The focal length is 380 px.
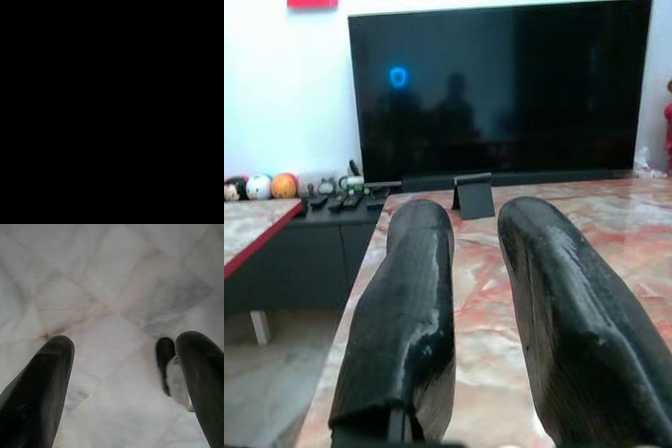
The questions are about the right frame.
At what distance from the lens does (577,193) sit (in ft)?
3.098

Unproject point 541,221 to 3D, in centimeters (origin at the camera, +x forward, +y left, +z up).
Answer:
(8.2, -2.0, 0.0)

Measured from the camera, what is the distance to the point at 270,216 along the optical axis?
0.823 m

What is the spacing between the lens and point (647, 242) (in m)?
0.608

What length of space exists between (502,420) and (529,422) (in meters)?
0.019

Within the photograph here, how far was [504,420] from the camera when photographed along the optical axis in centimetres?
27.6

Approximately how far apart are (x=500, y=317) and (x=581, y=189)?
678mm

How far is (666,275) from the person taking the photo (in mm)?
500

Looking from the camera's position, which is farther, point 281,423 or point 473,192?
point 281,423

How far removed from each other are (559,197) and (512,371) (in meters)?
0.652

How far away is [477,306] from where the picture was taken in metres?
0.429

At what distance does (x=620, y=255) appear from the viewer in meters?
0.558

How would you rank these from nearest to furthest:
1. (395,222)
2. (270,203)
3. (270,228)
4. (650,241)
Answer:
(395,222) → (650,241) → (270,228) → (270,203)

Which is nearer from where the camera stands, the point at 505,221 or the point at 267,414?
the point at 505,221

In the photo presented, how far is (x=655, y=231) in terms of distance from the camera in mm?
658

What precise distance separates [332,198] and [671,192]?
3.718 ft

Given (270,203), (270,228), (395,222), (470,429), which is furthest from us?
(270,203)

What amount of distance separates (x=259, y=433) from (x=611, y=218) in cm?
96.3

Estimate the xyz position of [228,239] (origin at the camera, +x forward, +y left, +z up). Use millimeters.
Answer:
(677, 412, -29)

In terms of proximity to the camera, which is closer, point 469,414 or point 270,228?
point 469,414

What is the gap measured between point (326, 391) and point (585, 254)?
11.89 inches

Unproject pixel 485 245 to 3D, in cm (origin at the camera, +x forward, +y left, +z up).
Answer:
(61.3, -5.8, -3.5)

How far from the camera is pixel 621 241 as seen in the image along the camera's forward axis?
24.18 inches
